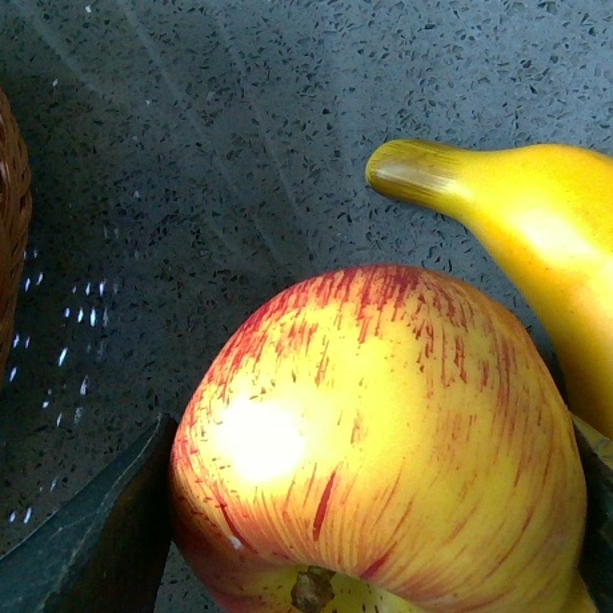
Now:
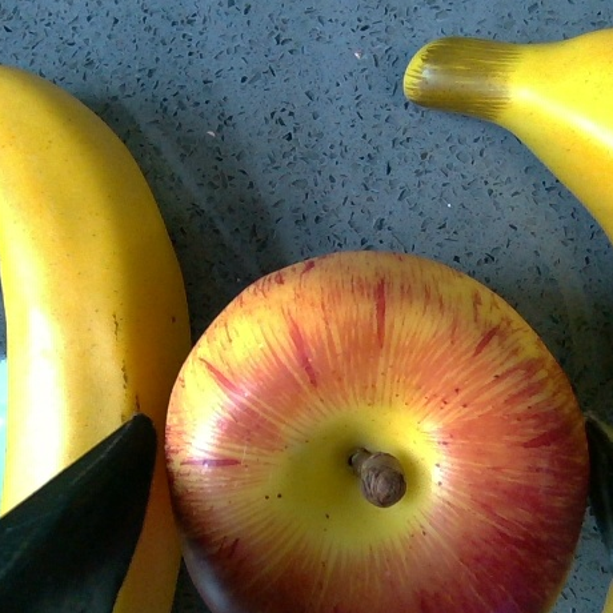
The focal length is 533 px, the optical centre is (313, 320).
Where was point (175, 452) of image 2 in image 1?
moved
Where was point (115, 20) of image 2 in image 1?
out of view
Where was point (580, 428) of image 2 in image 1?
on the gripper
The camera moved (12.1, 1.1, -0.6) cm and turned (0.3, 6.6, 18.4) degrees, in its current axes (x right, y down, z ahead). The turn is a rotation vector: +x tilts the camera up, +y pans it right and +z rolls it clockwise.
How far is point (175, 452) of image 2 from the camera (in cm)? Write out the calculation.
Match in image 1: it moved, so can't triangulate
Estimated depth ≈ 8.5 cm
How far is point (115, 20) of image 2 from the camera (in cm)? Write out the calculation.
Match in image 1: out of view, so can't triangulate
Estimated depth ≈ 16.6 cm
